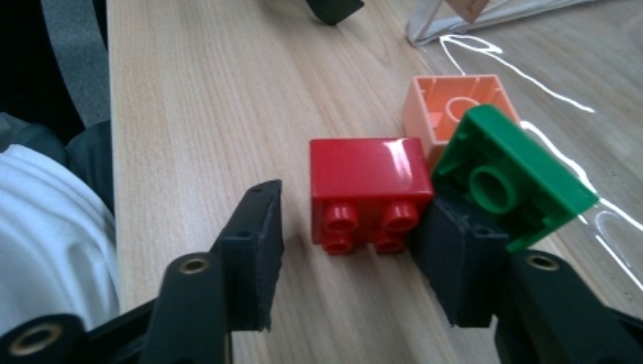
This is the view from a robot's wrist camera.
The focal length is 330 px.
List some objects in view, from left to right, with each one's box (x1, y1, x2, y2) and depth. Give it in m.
red toy brick: [309, 138, 434, 255]; 0.089 m
orange toy brick: [402, 74, 519, 173]; 0.124 m
green toy brick: [432, 105, 598, 253]; 0.080 m

